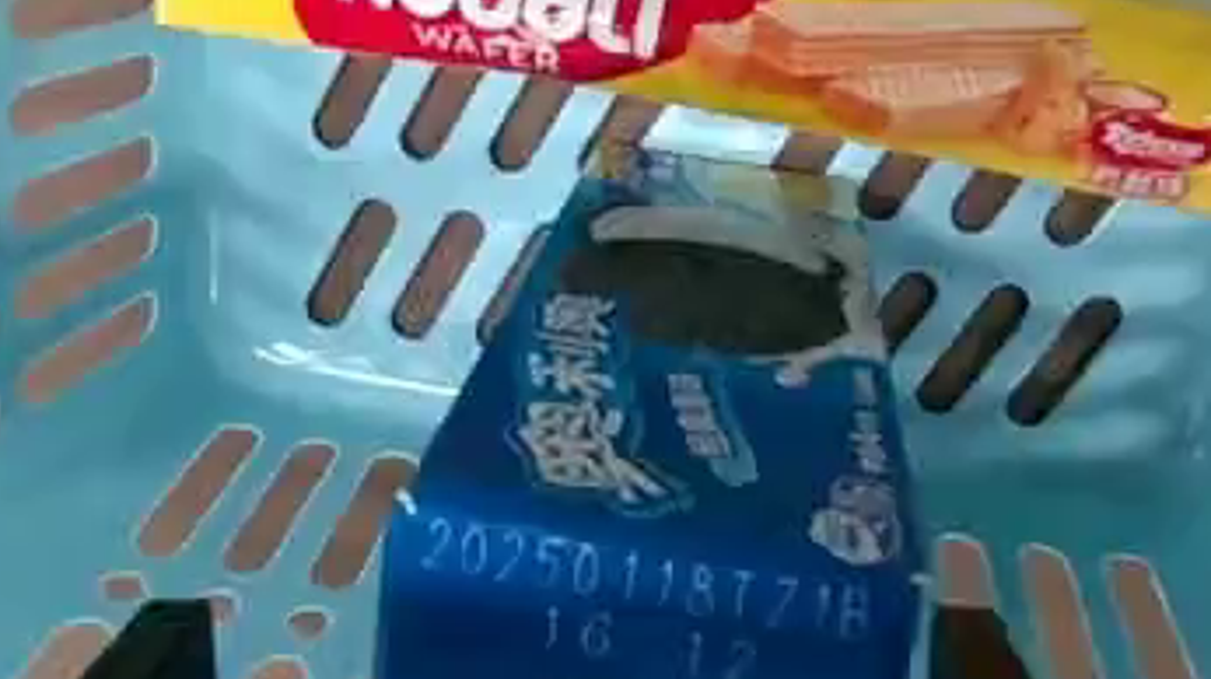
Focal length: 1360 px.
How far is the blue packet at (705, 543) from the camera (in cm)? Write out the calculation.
True span ≈ 6.0 cm
Opposite edges: (410, 488), (922, 585)
Apparent span = √((922 - 410)² + (585 - 488)²) = 521 px
Depth = focal length × true span / apparent span = 1360 × 6.0 / 521 = 15.7 cm
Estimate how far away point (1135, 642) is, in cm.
28.7
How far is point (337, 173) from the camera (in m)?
0.331
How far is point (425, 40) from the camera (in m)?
0.220
